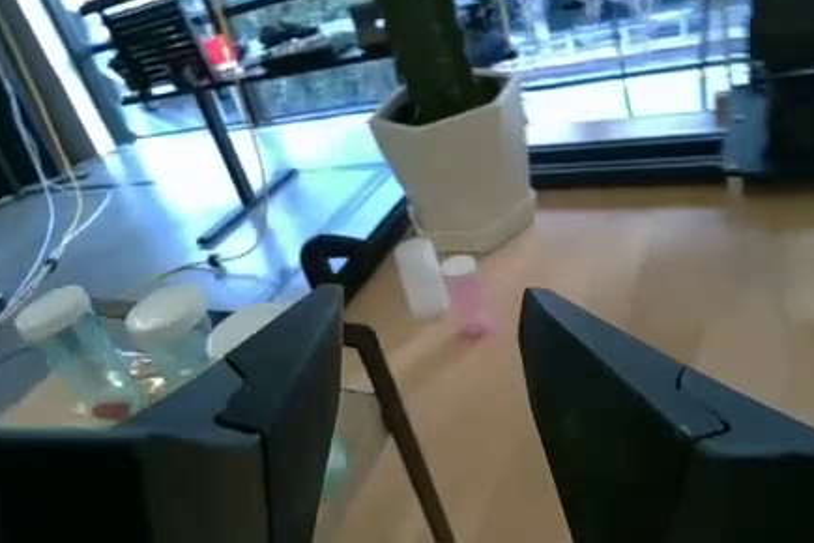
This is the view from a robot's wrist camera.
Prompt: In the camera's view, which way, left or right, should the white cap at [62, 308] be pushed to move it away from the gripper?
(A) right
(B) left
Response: B

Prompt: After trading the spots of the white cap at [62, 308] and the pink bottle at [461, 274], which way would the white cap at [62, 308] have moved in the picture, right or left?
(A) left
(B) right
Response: B

